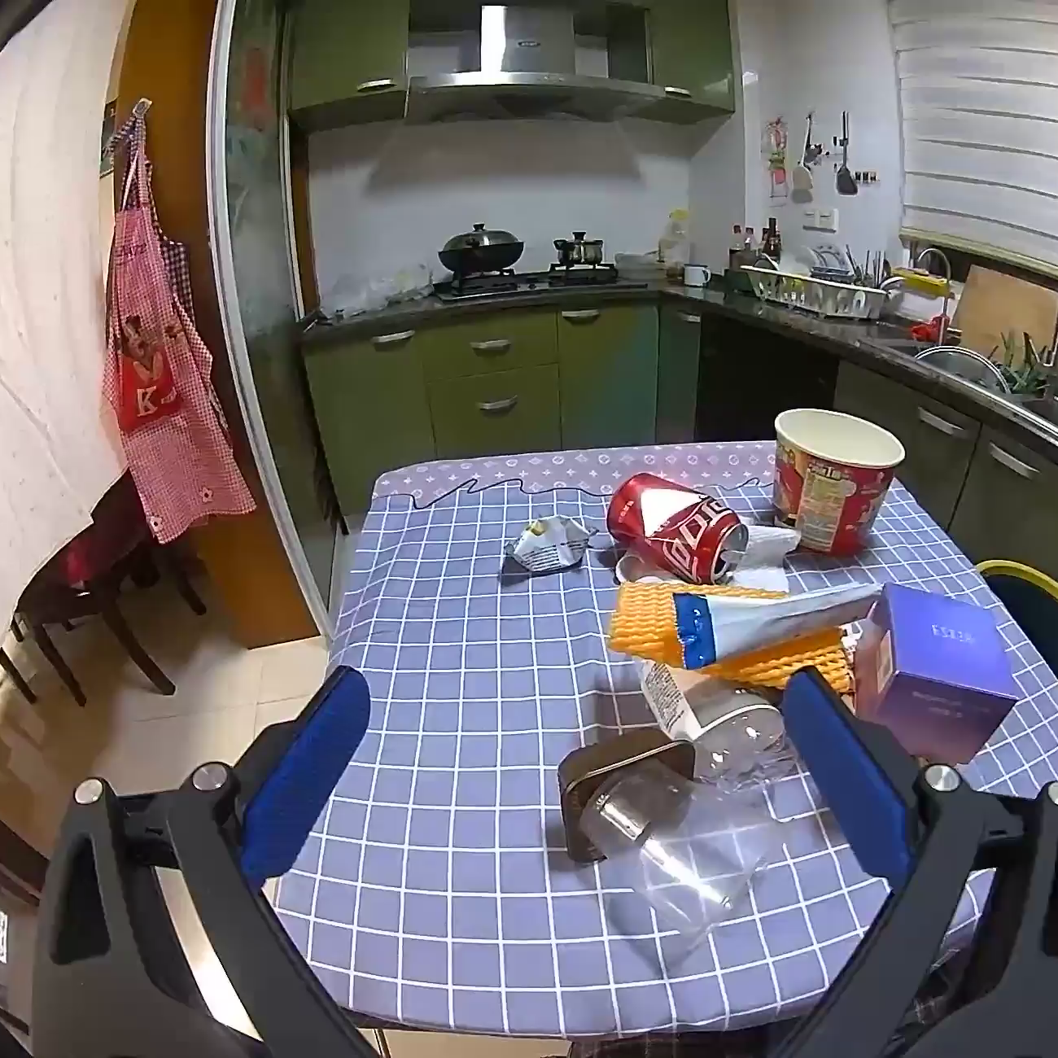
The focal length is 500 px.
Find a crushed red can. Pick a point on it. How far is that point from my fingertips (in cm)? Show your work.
Where the fingertips would meet: pixel (574, 664), depth ≈ 13.1 cm
Crushed red can: pixel (671, 523), depth ≈ 39.6 cm
Forward = object depth - fingertip depth = 39.6 - 13.1 = 26.5 cm
Right of the fingertips ≈ 7.7 cm
Down from the fingertips ≈ -4.3 cm
Distance = √(forward² + right² + down²) = √(26.5² + 7.7² + (-4.3)²) = 27.9 cm
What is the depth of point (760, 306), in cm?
140.9
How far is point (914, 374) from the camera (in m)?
0.813
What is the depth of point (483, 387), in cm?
167.9
